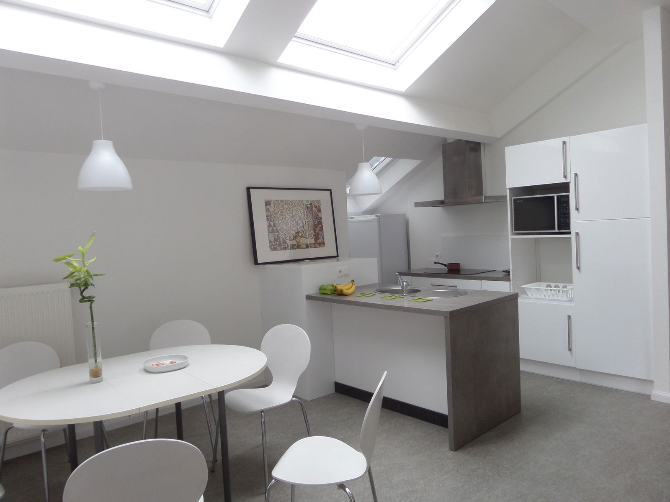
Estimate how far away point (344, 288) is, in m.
4.004
